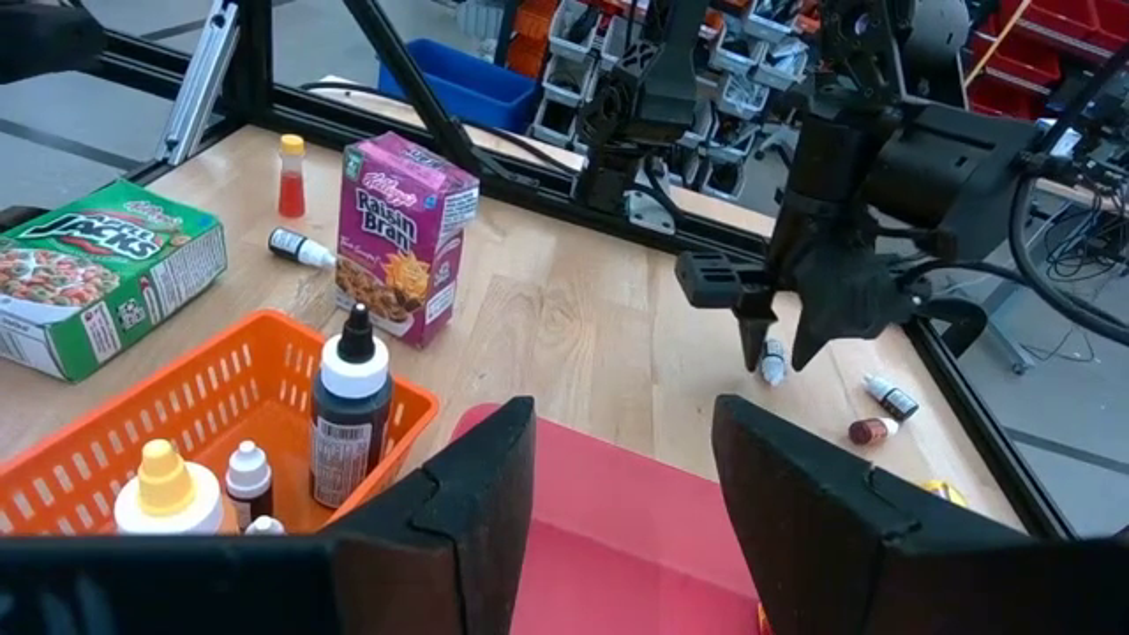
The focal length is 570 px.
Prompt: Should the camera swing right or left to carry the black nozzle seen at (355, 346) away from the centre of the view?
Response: right

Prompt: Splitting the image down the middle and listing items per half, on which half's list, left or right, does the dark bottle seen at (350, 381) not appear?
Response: right

